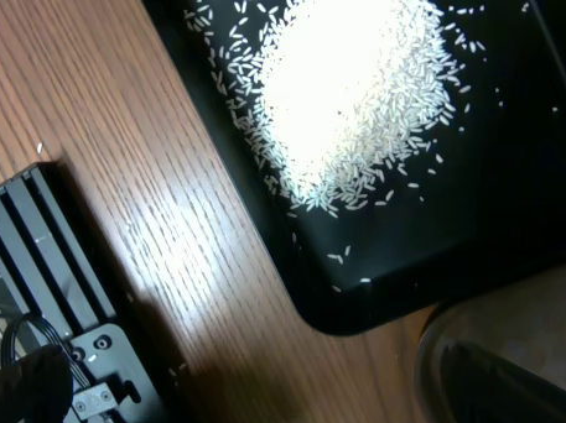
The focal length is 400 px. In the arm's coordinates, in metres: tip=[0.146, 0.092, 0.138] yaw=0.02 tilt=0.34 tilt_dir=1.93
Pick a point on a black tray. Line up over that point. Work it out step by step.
Black tray: pixel (531, 193)
Going straight down, the gripper lands at: (277, 256)
Error right in the picture ~ 0.136 m
Error up in the picture ~ 0.034 m
Picture right, in the arm's axes = (cos(yaw), sin(yaw)) = (cos(0.02), sin(0.02)) = (1.000, 0.020)
Picture up, in the arm's axes = (-sin(yaw), cos(yaw)) = (-0.020, 1.000)
Move = error right * picture right + error up * picture up = 0.136 * (1.000, 0.020) + 0.034 * (-0.020, 1.000) = (0.135, 0.037) m
Target = tip + move = (0.146, 0.092) + (0.135, 0.037) = (0.281, 0.129) m
Length of the move = sqrt(0.135**2 + 0.037**2) = 0.140 m
Already lined up (within 0.02 m)? 0.140 >= 0.02, so no
